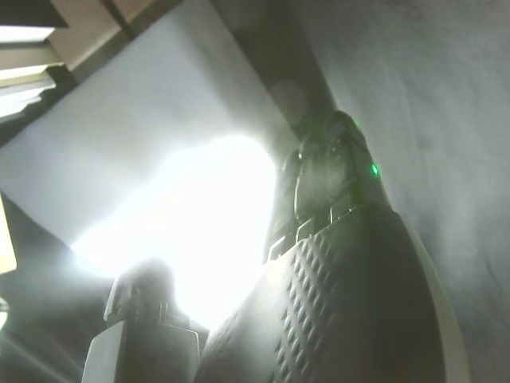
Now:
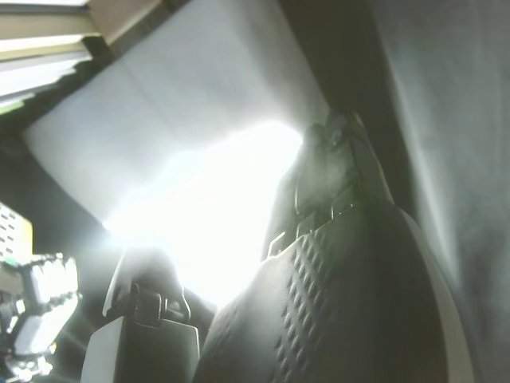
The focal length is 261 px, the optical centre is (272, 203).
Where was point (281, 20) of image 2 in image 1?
[232, 44]
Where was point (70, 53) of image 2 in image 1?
[35, 83]
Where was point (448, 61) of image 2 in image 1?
[367, 74]
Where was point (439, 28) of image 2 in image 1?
[356, 48]
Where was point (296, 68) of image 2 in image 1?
[250, 85]
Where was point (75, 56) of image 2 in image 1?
[40, 85]
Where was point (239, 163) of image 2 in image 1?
[205, 174]
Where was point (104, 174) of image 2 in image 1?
[72, 196]
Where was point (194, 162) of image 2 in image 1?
[161, 177]
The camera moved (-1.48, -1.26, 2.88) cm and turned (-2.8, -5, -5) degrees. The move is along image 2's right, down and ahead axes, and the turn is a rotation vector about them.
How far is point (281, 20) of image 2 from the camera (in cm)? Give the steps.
Same point in image 1: (232, 44)
Lens distortion: small
Without the rotation = (232, 44) rotated by (2.8, 5, 5) degrees = (269, 25)
Disparity in x = 269 - 281 = -12 px
Pixels from centre = 269 - 272 = -3 px
Depth = (focal length * move right - pixels from centre * move ahead) / disparity = (261 * (-1.48) - (-3) * 2.88) / (-12) = (-386.28 - (-8.64)) / (-12) = -377.64 / (-12) = 31.5 cm
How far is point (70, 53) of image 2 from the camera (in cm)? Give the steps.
Same point in image 1: (35, 83)
Lens distortion: too large to triangulate
Estimated depth: about 24.1 cm
